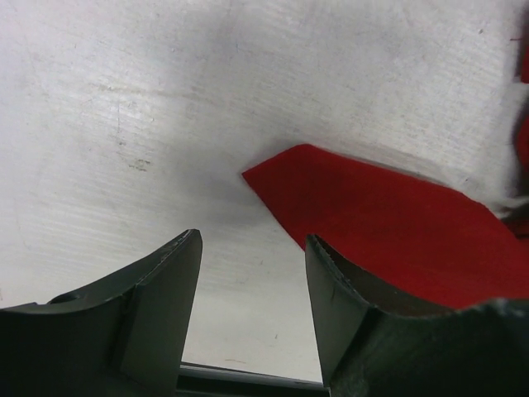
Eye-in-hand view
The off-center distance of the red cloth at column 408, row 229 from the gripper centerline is 8.0 cm right.
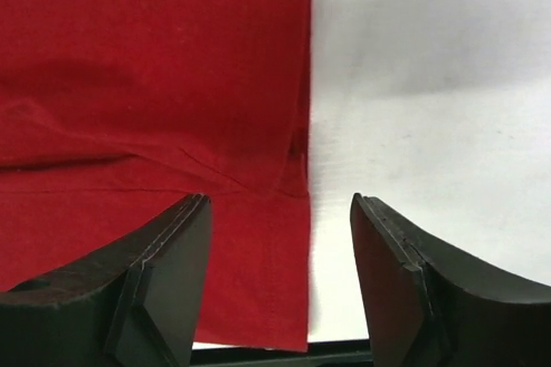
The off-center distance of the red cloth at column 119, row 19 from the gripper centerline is 6.0 cm left.
